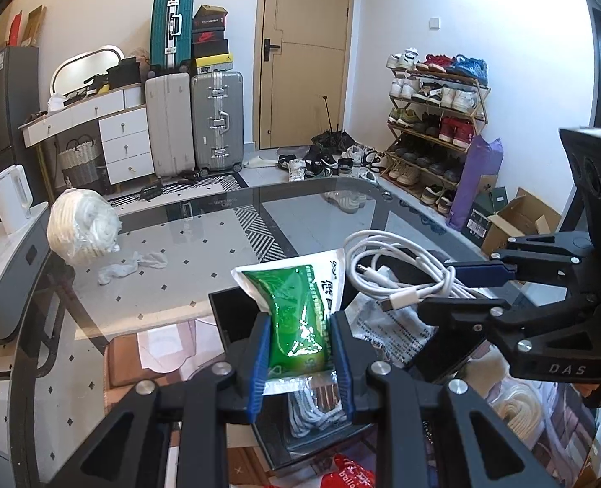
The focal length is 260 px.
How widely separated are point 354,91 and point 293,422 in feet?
8.631

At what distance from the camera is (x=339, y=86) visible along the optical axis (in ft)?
7.037

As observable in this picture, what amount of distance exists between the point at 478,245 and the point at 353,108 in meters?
1.772

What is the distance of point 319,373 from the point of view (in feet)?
0.364

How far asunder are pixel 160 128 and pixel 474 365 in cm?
181.4

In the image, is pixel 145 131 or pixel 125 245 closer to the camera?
pixel 125 245

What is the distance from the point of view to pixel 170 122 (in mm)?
1377

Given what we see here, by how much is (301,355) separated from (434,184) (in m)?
1.713

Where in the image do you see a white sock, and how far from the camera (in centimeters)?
(130, 266), 29.0 centimeters

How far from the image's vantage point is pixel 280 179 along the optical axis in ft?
5.509

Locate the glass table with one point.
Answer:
(178, 268)

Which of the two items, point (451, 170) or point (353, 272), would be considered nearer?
point (353, 272)

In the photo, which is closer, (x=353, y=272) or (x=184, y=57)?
(x=353, y=272)

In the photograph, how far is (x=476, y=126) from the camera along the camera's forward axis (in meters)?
1.084

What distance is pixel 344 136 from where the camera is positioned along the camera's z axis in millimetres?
2171

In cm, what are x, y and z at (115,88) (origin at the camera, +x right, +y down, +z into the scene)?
(-118.3, -101.0, 109.3)

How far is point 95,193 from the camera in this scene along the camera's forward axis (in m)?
0.294

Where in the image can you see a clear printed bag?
(388, 331)

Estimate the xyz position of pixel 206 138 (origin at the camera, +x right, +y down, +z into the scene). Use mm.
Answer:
(-625, -708, 1542)

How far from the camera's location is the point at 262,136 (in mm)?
2186

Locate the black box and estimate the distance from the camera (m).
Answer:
(237, 310), 0.173 m

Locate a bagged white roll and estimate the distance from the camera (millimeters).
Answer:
(82, 226), 249 millimeters
